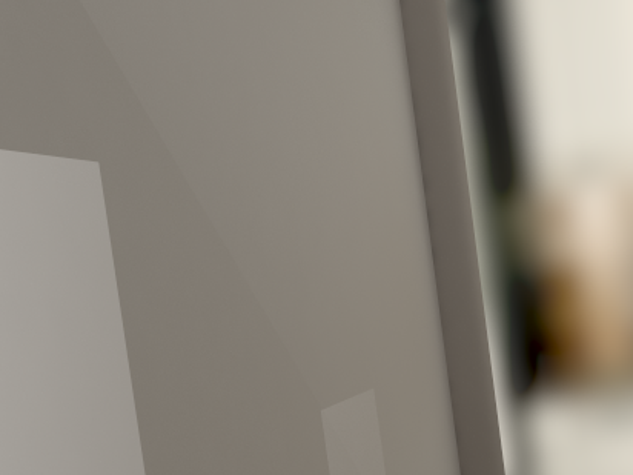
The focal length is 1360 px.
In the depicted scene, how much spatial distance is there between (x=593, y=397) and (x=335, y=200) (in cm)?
128

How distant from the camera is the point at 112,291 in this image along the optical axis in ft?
7.66

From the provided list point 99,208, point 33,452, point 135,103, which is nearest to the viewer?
point 33,452

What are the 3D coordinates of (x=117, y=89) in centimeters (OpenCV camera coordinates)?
(-35, -26, 248)

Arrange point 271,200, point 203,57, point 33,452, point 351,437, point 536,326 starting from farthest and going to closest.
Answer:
point 536,326, point 351,437, point 271,200, point 203,57, point 33,452

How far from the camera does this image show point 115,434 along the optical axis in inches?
89.1

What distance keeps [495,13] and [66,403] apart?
2.73 metres

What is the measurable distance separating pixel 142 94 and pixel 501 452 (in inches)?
91.8

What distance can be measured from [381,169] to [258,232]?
3.67 feet

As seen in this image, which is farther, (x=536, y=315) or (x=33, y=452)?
(x=536, y=315)

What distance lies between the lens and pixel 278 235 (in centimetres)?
316

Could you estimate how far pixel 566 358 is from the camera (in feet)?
14.4

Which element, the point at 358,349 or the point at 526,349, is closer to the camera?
the point at 358,349

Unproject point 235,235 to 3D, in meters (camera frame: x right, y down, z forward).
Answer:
(-0.17, 0.00, 2.91)

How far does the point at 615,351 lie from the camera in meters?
4.34

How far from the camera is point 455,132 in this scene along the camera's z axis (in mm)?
4542

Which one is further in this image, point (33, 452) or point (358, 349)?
point (358, 349)

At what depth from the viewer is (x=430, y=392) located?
14.1 feet

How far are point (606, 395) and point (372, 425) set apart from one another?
1.05 metres

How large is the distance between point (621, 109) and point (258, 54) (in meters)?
1.58

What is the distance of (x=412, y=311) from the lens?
421 cm

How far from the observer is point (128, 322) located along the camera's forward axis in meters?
2.37

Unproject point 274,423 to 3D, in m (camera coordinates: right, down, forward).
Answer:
(-0.09, 0.40, 2.95)
